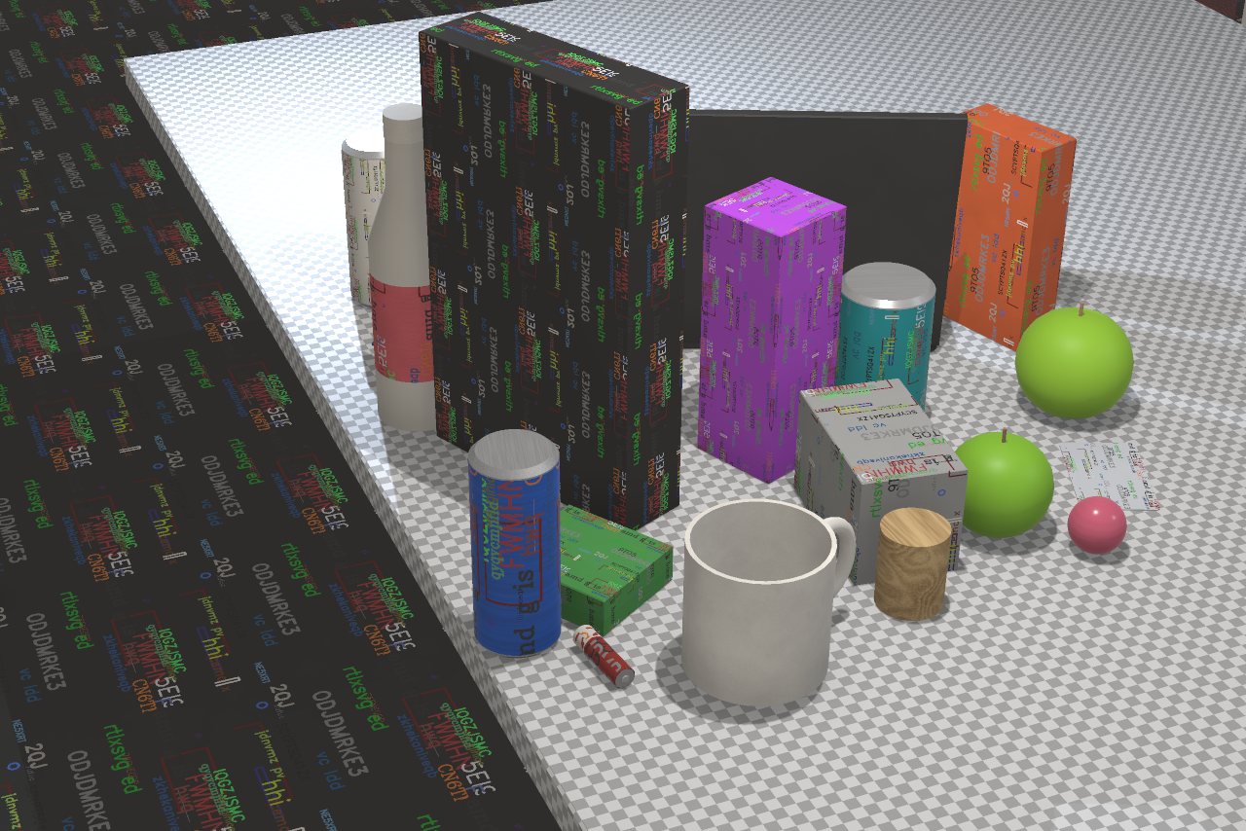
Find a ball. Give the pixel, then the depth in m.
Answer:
(1097, 524), 1.326 m

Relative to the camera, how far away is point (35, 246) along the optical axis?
3.38m

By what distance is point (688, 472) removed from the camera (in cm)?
143.2

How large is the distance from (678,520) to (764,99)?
29.38 inches

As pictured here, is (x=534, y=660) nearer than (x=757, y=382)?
Yes

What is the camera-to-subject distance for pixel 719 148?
1465 millimetres

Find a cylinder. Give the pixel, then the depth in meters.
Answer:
(912, 563), 1.264 meters

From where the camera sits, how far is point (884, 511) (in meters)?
1.29

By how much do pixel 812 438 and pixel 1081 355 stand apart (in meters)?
0.22

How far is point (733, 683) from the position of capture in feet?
3.96

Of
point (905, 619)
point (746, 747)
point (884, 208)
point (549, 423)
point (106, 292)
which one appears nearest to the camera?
point (746, 747)

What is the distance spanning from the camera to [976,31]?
2.18m

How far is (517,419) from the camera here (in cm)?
139.6

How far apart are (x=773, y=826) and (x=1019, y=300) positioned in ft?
1.90

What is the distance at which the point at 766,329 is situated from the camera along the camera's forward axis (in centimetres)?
136.3

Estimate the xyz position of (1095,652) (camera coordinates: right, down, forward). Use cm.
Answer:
(28.7, 14.4, 125.9)

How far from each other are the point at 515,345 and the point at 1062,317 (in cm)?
39.7

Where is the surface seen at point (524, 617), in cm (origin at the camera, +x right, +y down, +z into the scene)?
(-5.9, 12.0, 123.0)

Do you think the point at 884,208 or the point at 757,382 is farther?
the point at 884,208
